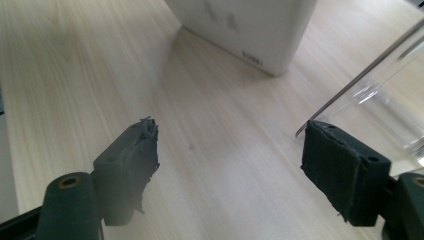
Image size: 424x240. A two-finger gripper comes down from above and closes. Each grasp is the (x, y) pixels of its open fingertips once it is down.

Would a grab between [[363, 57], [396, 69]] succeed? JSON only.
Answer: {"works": true}

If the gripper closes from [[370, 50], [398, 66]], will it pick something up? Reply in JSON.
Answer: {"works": true}

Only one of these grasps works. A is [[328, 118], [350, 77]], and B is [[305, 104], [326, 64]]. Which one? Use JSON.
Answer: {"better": "A", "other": "misses"}

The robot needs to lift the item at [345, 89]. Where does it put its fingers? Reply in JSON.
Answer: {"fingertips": [[329, 88], [349, 105]]}

